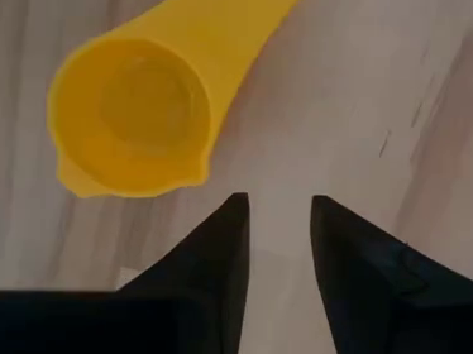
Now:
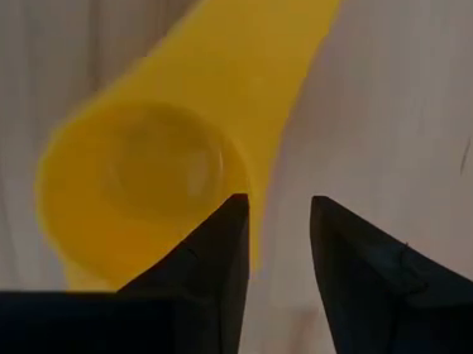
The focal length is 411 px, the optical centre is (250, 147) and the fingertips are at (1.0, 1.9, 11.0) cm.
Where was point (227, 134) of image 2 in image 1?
[201, 80]
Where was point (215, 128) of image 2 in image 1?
[194, 73]
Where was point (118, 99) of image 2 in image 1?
[126, 36]
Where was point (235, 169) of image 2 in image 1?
[202, 110]
